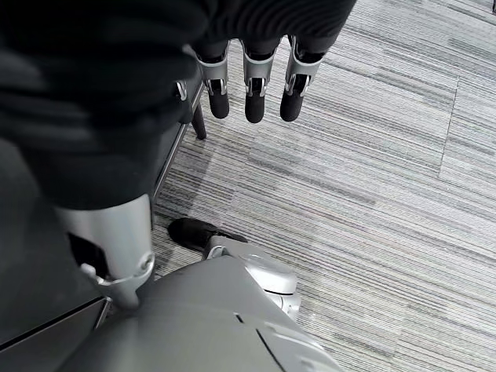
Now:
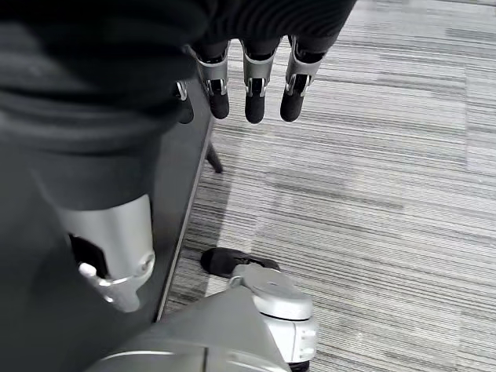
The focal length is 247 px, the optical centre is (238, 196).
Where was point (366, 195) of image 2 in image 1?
[343, 186]
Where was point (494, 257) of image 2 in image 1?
[445, 259]
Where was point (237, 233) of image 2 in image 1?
[211, 205]
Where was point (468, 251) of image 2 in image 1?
[424, 251]
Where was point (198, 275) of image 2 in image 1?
[164, 242]
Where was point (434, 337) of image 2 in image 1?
[380, 324]
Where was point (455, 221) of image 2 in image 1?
[418, 223]
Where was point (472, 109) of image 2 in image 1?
[456, 121]
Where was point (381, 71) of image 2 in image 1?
[381, 66]
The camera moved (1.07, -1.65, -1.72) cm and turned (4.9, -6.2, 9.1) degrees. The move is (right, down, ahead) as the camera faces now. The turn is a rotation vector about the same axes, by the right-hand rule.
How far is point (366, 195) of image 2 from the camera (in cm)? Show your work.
In image 1: (343, 186)
Lens distortion: small
Without the rotation = (343, 186) rotated by (-4.9, 6.2, -9.1) degrees = (374, 188)
Shift in x = 374 - 366 = 8 px, too small to triangulate
Estimated depth ≈ 58.0 cm
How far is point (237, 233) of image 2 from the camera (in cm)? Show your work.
In image 1: (211, 205)
Lens distortion: small
Without the rotation = (211, 205) rotated by (-4.9, 6.2, -9.1) degrees = (241, 228)
Shift in y = 228 - 233 = -5 px, too small to triangulate
Estimated depth ≈ 60.6 cm
